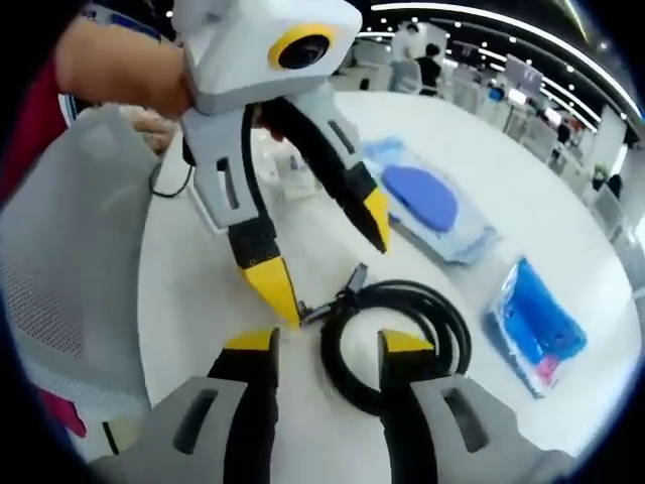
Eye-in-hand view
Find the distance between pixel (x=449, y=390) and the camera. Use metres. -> Maybe 0.053 metres.
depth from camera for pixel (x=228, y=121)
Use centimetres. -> I'd say 8.7 centimetres.
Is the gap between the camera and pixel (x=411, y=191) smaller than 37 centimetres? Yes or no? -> yes
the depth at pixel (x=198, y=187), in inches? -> It's about 3.3 inches away.
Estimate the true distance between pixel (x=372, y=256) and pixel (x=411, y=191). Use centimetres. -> Close to 10.4 centimetres.
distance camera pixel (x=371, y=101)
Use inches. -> It's 23.1 inches away.
